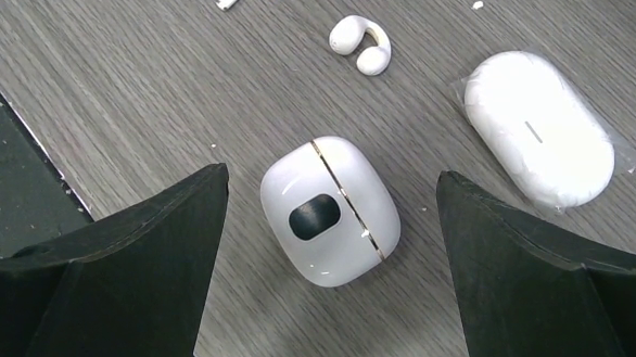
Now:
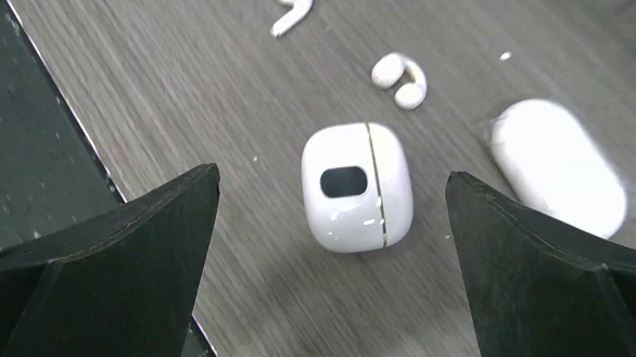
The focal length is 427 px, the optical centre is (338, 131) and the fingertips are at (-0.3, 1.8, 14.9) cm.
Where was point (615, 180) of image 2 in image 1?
[602, 135]
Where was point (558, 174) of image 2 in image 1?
[538, 133]
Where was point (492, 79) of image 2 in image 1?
[464, 32]
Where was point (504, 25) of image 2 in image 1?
out of view
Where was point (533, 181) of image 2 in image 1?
[511, 143]
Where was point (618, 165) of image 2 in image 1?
[605, 116]
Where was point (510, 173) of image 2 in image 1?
[487, 134]
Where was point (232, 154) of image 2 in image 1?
[189, 143]
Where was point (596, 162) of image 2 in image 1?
[580, 117]
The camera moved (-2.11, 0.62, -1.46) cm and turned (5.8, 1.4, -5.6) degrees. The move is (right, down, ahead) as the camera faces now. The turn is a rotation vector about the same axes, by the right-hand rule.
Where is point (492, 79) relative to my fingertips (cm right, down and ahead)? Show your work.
In image 1: (464, 32)
Lens distortion: small
With the camera's turn undone = (464, 32) rotated by (-5.8, -1.4, 5.6) degrees = (458, 89)
Parallax in x = 458 - 492 = -34 px
Pixels from centre = 458 - 338 = 120 px
Depth = (focal length · move right - pixels from centre · move ahead) / parallax = (427 · (-2.11) - 120 · (-1.46)) / (-34) = (-900.97 - (-175.2)) / (-34) = -725.77 / (-34) = 21.3 cm
Right of the camera = (x - centre x) · depth / focal length = (492 - 338) · 21.3 / 427 = 7.7 cm
Down from the camera = (y - centre y) · depth / focal length = (79 - 131) · 21.3 / 427 = -2.6 cm
From the fingertips = (right, down, depth) - fingertips = (7.7, -2.6, 21.3) - (-0.3, 1.8, 14.9) = (8.0, -4.4, 6.4) cm
Between the fingers? no
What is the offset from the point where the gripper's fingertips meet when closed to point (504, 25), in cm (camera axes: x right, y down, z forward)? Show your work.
In image 1: out of view, so can't triangulate
Depth by eye ≈ 22.0 cm
Right of the camera = (x - centre x) · depth / focal length = (504 - 338) · 22.0 / 427 = 8.6 cm
Down from the camera = (y - centre y) · depth / focal length = (25 - 131) · 22.0 / 427 = -5.5 cm
From the fingertips = (right, down, depth) - fingertips = (8.6, -5.5, 22.0) - (-0.3, 1.8, 14.9) = (8.9, -7.3, 7.1) cm
Between the fingers? no
